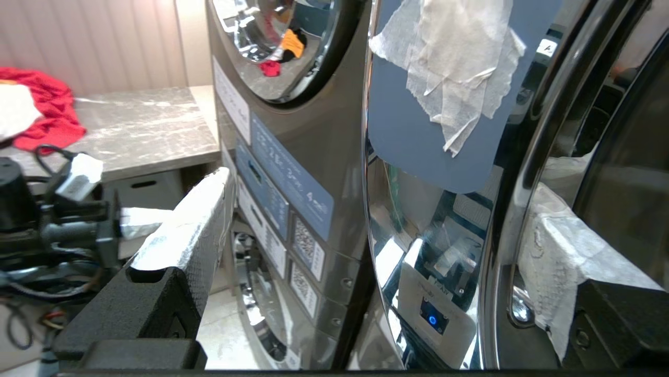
What depth does the camera see the spot at column 299, row 35 at? Roughly is fine.

44 centimetres

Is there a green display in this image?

no

At which pixel can you see the counter, and how far away, in cm? It may not be in the frame, in which case answer "NOT_FOUND".

column 151, row 131, 115 centimetres

Estimate the camera's range to the spot at column 313, row 119. Roughly is fine.

47 centimetres

